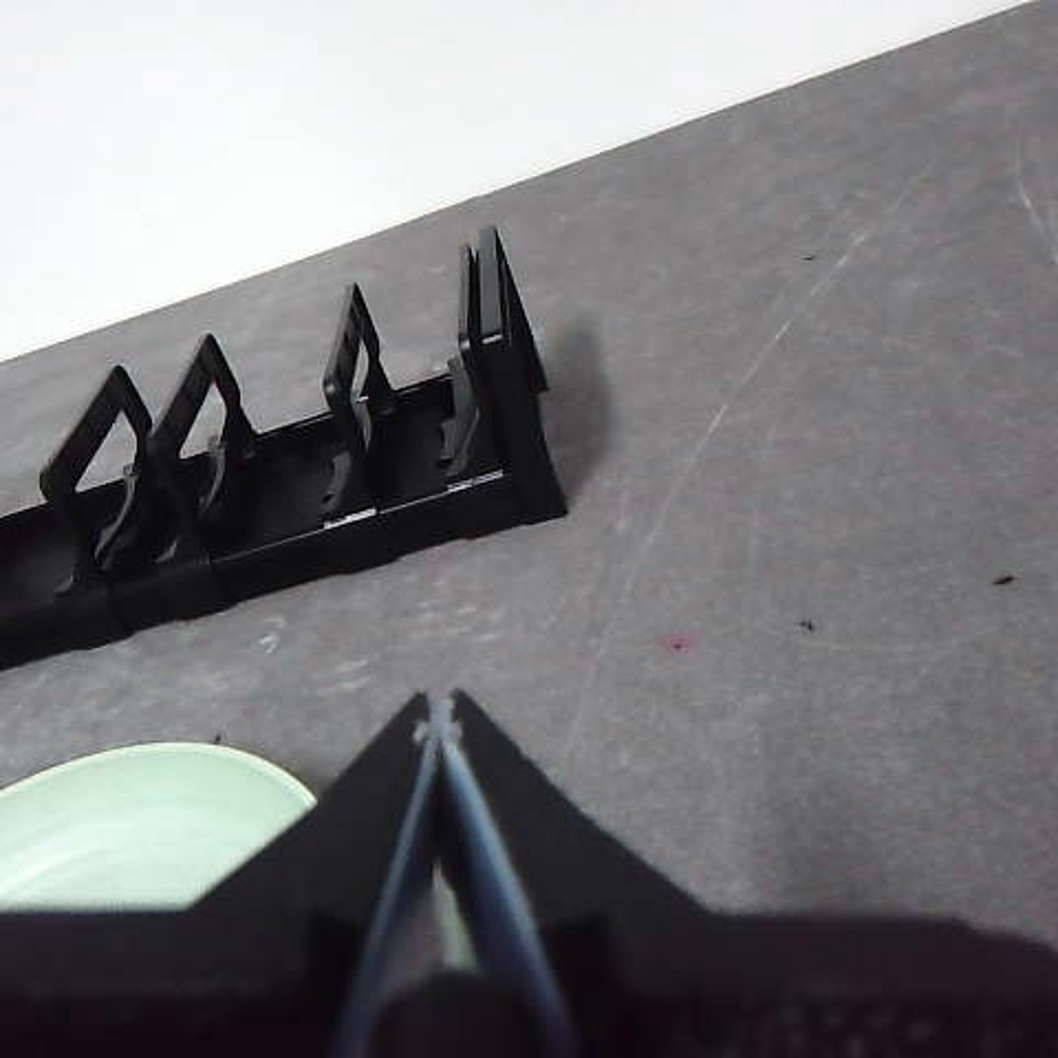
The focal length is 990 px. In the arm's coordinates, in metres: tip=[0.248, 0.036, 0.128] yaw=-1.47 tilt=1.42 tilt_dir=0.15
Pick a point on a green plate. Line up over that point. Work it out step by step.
Green plate: at (51, 884)
Where the gripper would land: below the image
Error right in the image ≈ -0.164 m
Error up in the image ≈ 0.108 m
Image right, in the arm's axes = (cos(yaw), sin(yaw)) = (cos(-1.47), sin(-1.47)) = (0.101, -0.995)
Image up, in the arm's axes = (-sin(yaw), cos(yaw)) = (0.995, 0.101)
Move = error right × image right + error up × image up = -0.164 × (0.101, -0.995) + 0.108 × (0.995, 0.101) = (0.091, 0.174) m
Goal = tip + move = (0.248, 0.036) + (0.091, 0.174) = (0.339, 0.210) m
Distance to move = √(0.091² + 0.174²) = 0.196 m
Lined up before moving (within 0.02 m)? 0.196 ≥ 0.02, so no
